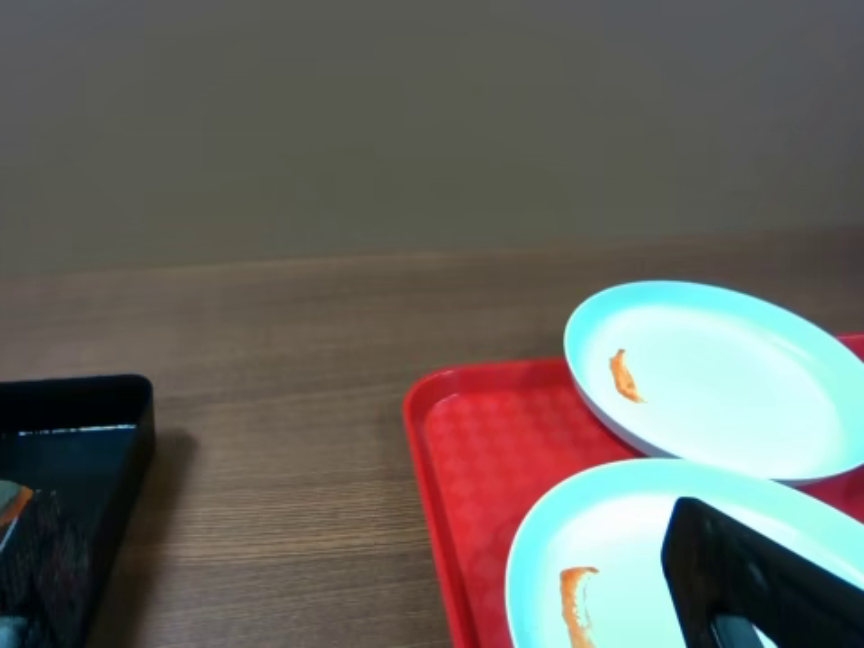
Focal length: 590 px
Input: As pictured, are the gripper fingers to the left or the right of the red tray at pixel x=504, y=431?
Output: Left.
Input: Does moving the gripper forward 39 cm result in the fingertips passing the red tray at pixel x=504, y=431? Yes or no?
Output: Yes.
